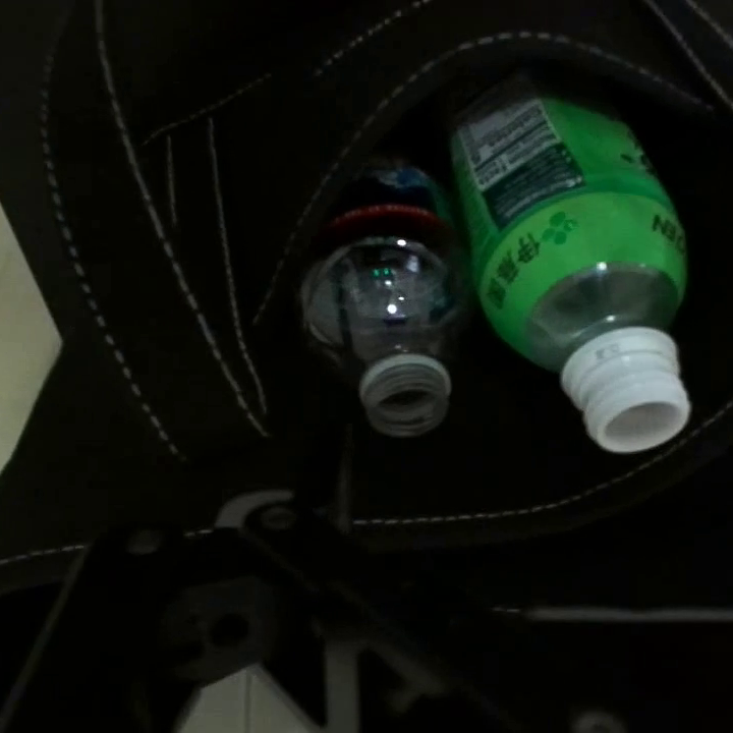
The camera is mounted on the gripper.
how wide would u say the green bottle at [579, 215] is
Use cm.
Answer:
6.1 cm
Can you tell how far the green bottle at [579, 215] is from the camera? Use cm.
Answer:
21.0 cm
